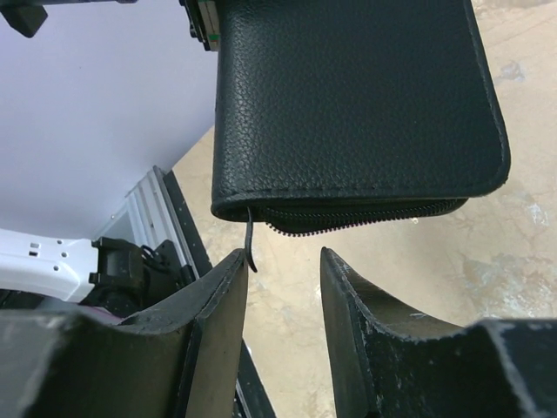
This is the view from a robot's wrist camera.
pixel (75, 399) depth (from camera): 1.4 in
less depth (pixel (527, 259) vs pixel (45, 121)): pixel (527, 259)
distance from camera to pixel (524, 266): 12.3 in
depth of pixel (49, 90): 21.0 in
nearer of pixel (238, 389) and pixel (148, 117): pixel (238, 389)
pixel (527, 259) ↔ pixel (49, 90) distance: 26.8 in
distance pixel (75, 399) to pixel (148, 117): 26.7 in
